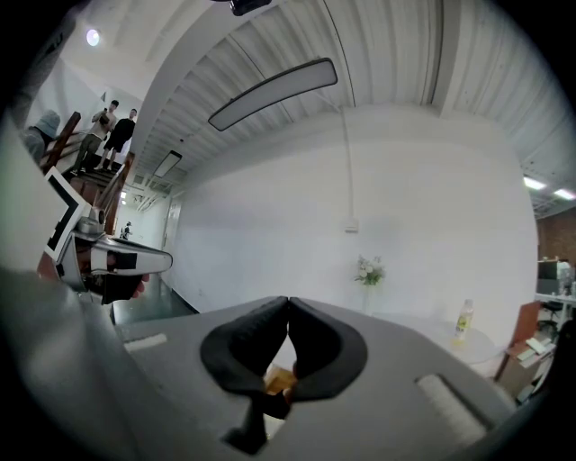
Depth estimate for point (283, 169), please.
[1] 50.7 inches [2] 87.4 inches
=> 1
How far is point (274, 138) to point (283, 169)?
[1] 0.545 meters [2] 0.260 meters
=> 1
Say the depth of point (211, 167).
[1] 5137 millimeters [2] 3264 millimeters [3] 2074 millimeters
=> 3
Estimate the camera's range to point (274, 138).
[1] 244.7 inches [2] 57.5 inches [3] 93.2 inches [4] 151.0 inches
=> 2
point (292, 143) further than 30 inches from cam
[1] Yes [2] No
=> 1
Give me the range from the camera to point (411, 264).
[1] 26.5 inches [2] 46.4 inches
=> 1
